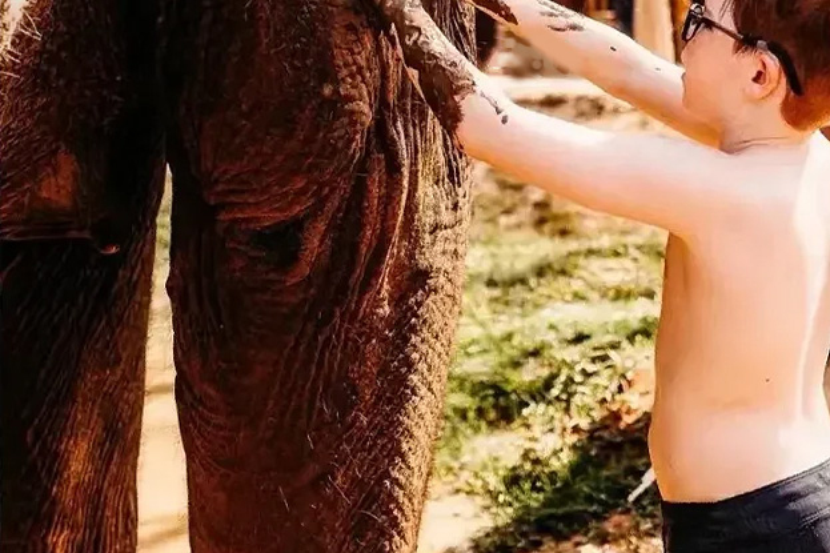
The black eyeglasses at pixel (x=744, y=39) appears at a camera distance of 2.24 metres.
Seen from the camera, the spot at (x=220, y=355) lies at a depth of 2.27 metres.
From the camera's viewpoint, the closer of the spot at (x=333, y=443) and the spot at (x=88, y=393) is the spot at (x=333, y=443).
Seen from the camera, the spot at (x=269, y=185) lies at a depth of 2.20 metres.
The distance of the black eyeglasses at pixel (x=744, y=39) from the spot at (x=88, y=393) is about 0.91 metres.
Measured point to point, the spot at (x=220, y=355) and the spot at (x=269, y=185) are 0.19 metres apart.
